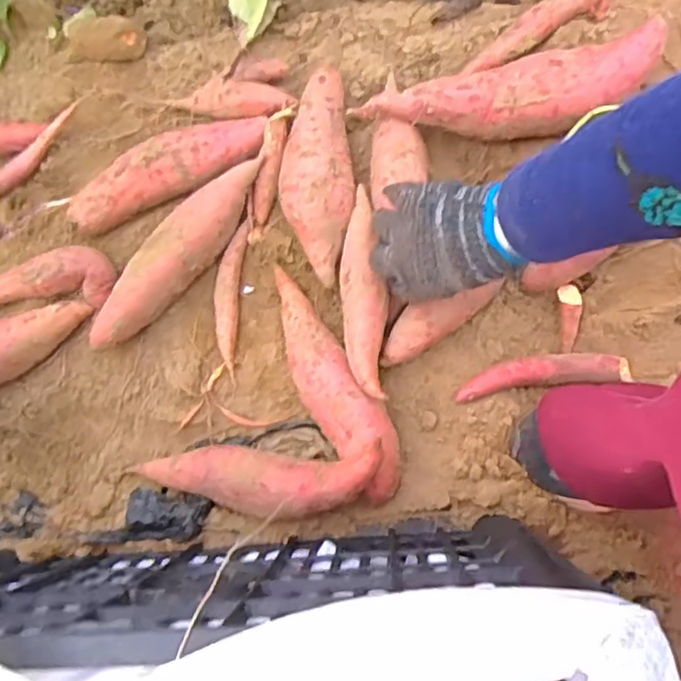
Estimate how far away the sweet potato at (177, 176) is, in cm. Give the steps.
Endpoints: (66, 214), (266, 119)
True span ~ 22.4 cm
Span in the image = sqrt((266 - 66)**2 + (214 - 119)**2) = 221 px
Focal length ~ 630 px
Depth = focal length * true span / span in the image = 630 * 22.4 / 221 = 63.9 cm
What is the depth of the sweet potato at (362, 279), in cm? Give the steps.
Endpoints: (358, 184), (377, 399)
True span ~ 19.5 cm
Span in the image = sqrt((377 - 358)**2 + (399 - 184)**2) = 216 px
Depth = focal length * true span / span in the image = 630 * 19.5 / 216 = 56.9 cm
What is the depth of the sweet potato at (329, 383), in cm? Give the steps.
Endpoints: (275, 284), (401, 473)
True span ~ 20.7 cm
Span in the image = sqrt((401 - 275)**2 + (473 - 284)**2) = 227 px
Depth = focal length * true span / span in the image = 630 * 20.7 / 227 = 57.4 cm
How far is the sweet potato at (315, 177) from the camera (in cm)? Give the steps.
Endpoints: (324, 68), (324, 286)
True span ~ 21.6 cm
Span in the image = 286 - 68 = 218 px
Depth = focal length * true span / span in the image = 630 * 21.6 / 218 = 62.4 cm
